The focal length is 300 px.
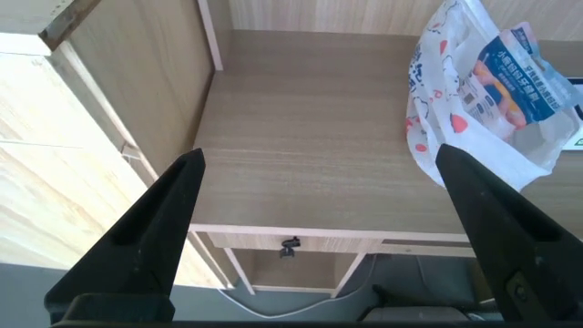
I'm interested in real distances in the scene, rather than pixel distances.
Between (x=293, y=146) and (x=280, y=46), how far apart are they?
0.856 feet

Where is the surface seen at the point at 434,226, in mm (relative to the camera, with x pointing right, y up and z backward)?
(199, -74, -410)

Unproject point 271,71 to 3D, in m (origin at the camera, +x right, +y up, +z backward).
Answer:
(-0.029, 0.191, -0.582)

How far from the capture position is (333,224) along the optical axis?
0.410 meters

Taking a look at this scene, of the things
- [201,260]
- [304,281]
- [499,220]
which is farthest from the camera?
[304,281]

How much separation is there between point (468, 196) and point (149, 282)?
0.343 ft

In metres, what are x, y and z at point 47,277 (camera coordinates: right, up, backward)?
(-0.823, -0.364, -1.056)

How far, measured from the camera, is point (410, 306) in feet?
3.265

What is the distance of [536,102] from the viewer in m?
0.365

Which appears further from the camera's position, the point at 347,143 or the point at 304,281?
the point at 304,281

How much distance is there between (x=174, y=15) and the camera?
0.418 meters

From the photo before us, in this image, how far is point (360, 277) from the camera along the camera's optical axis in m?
1.038

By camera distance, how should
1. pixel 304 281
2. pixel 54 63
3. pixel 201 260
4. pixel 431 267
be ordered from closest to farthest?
pixel 54 63, pixel 201 260, pixel 304 281, pixel 431 267

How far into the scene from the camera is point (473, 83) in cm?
43.5

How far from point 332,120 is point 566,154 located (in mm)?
379

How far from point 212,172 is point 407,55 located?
18.19 inches

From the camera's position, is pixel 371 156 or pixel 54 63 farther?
pixel 371 156

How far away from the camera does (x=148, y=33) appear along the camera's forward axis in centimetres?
36.1

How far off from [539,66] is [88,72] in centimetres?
49.8

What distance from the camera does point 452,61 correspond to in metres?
0.423

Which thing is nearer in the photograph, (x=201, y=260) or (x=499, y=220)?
(x=499, y=220)

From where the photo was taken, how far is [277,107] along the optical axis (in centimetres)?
52.8

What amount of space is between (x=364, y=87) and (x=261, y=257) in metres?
0.627
